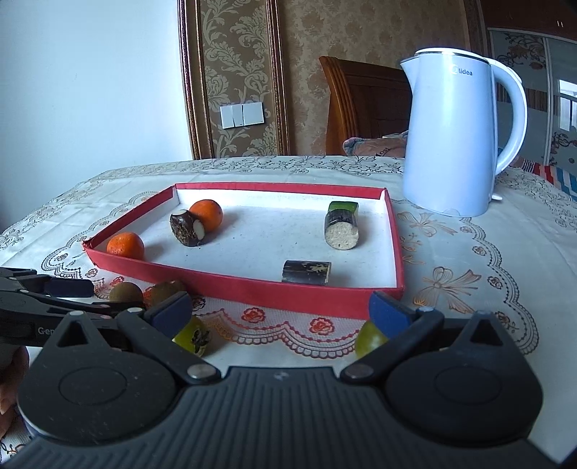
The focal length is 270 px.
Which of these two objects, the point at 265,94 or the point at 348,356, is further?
the point at 265,94

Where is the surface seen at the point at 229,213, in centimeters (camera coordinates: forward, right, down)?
(36.2, -6.9, -1.9)

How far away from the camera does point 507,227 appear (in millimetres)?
270

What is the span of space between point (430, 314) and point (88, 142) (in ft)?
3.775

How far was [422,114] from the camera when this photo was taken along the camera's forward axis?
31.1 cm

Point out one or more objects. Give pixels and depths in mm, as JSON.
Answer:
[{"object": "white electric kettle", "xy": [454, 137], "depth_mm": 286}, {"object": "red tray", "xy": [224, 287], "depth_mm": 202}]

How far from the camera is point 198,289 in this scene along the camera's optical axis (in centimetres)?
21.5

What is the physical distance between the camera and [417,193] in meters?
0.351

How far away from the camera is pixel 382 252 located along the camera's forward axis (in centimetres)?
25.4

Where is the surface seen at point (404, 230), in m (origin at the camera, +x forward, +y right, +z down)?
(0.290, 0.144, 0.003)

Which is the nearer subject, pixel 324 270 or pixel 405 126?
pixel 324 270

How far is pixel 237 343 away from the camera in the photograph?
0.175m

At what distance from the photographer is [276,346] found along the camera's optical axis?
0.171 meters

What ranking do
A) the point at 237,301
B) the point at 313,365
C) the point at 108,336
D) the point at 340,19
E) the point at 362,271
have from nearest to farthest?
the point at 108,336, the point at 313,365, the point at 237,301, the point at 362,271, the point at 340,19

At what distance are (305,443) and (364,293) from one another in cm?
14.1

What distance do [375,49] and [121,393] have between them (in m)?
1.681

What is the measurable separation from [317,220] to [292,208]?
1.85 inches

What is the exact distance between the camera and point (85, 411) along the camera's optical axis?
0.034 metres
